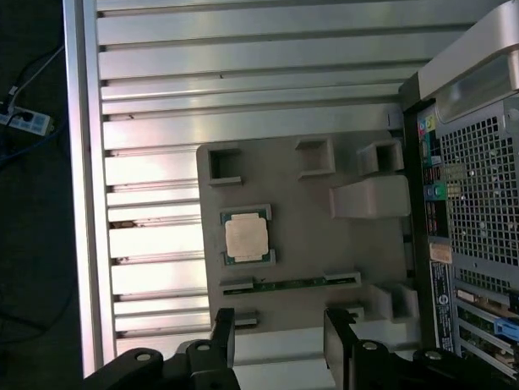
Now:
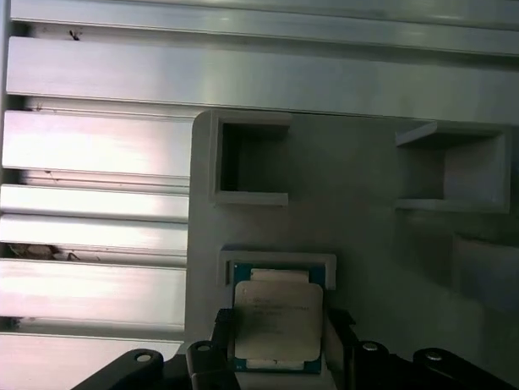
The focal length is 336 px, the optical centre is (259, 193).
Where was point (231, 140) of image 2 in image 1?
[214, 157]
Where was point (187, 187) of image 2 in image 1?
[197, 182]
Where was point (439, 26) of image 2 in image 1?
[309, 88]
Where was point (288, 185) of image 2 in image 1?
[245, 175]
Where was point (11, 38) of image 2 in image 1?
[103, 123]
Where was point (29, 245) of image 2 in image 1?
[122, 222]
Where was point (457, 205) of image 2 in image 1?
[313, 171]
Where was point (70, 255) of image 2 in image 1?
[143, 224]
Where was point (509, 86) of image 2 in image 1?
[347, 112]
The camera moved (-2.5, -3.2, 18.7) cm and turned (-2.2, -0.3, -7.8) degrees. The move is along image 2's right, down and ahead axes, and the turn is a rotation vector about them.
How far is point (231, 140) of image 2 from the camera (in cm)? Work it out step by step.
Match in image 1: (214, 157)
Lens distortion: small
With the camera's turn undone = (214, 157) rotated by (2.2, 0.3, 7.8) degrees = (222, 138)
Disparity in x = 222 − 231 = -9 px, too small to triangulate
Estimated depth ≈ 15.9 cm
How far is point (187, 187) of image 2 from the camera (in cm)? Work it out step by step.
Match in image 1: (197, 182)
Lens distortion: small
With the camera's turn undone = (197, 182) rotated by (2.2, 0.3, 7.8) degrees = (202, 161)
Disparity in y = 161 − 187 = -26 px
Pixels from centre = 161 − 193 = -32 px
Depth = (focal length × move down − pixels from centre × move ahead) / disparity = (336 × (-3.2) − (-32) × 18.7) / (-26) = (-1075.2 − (-598.4)) / (-26) = -476.8 / (-26) = 18.3 cm
